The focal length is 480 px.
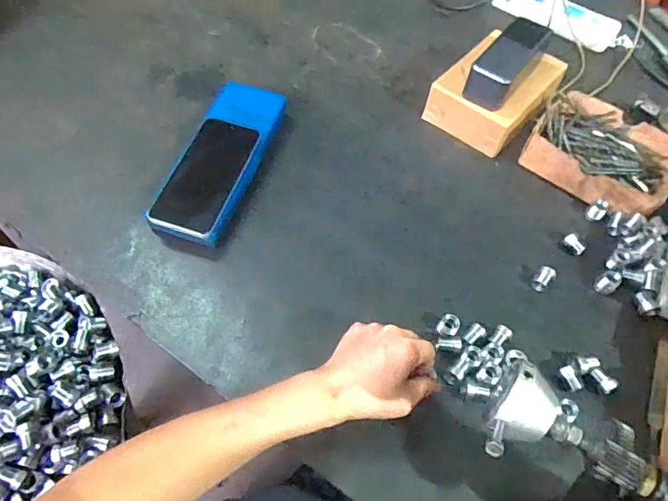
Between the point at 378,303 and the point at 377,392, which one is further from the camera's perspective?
the point at 378,303

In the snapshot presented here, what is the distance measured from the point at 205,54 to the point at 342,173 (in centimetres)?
31.8

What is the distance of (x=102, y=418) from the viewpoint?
46.9cm

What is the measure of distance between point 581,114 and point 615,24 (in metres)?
0.257

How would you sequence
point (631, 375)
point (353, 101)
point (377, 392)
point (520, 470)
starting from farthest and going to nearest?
point (353, 101), point (631, 375), point (520, 470), point (377, 392)

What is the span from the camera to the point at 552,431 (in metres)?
0.309

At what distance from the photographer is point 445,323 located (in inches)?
20.07

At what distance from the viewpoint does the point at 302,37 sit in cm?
78.4

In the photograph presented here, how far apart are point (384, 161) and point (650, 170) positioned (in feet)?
1.132

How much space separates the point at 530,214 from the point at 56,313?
57.4 cm

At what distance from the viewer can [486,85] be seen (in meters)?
0.607

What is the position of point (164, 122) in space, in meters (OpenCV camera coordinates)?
(-0.237, -0.178, 0.658)

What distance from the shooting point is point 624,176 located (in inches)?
24.84

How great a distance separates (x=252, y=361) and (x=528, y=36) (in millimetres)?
538

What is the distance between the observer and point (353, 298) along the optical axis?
0.527 meters

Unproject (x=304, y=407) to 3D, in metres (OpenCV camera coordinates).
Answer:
(-0.024, 0.126, 0.387)

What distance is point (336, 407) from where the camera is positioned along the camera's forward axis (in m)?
0.392

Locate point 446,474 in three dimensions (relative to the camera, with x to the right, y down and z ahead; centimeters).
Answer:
(10.0, 20.2, 44.2)

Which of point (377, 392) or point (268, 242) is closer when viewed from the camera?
point (377, 392)

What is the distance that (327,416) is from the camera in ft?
1.277

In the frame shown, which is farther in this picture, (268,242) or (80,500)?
(268,242)

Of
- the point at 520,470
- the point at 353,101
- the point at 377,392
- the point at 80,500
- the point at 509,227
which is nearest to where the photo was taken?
the point at 80,500

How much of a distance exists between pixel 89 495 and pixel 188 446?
7.0cm
